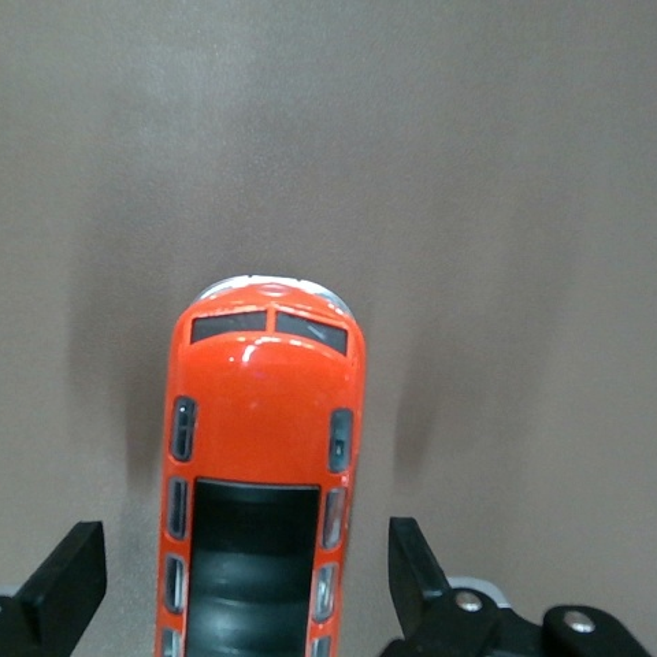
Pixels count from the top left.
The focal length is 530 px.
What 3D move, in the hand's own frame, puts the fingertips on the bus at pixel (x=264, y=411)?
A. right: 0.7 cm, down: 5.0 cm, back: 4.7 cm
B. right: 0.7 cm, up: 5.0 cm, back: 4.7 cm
B

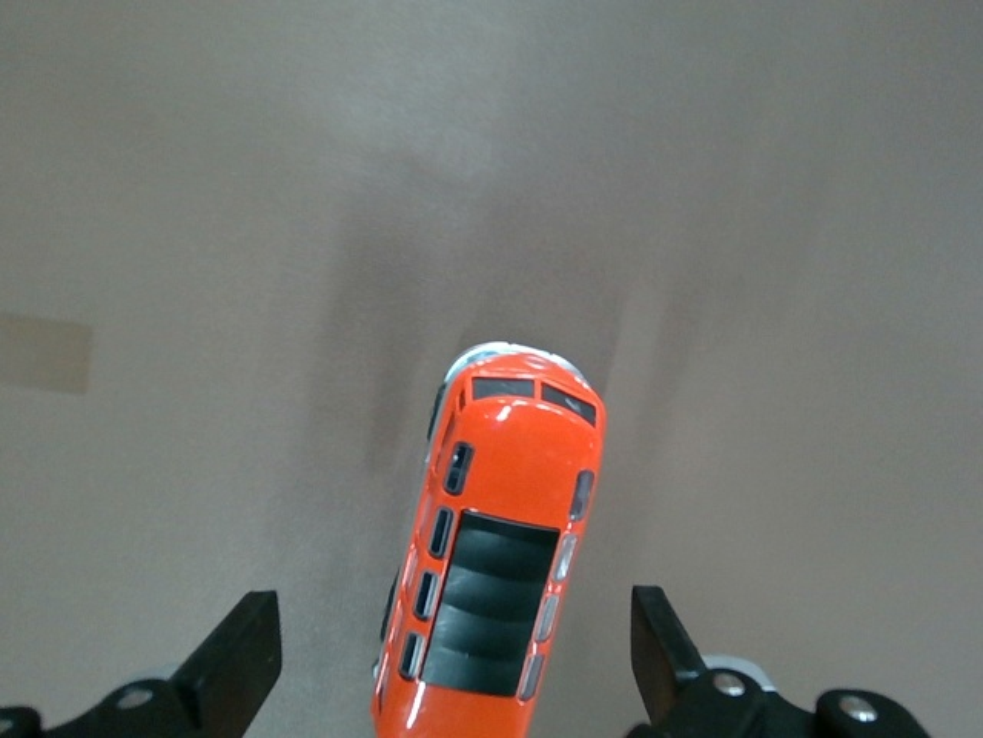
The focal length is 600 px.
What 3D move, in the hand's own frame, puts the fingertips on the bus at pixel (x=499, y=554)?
right: 1.1 cm, up: 1.5 cm, back: 0.5 cm

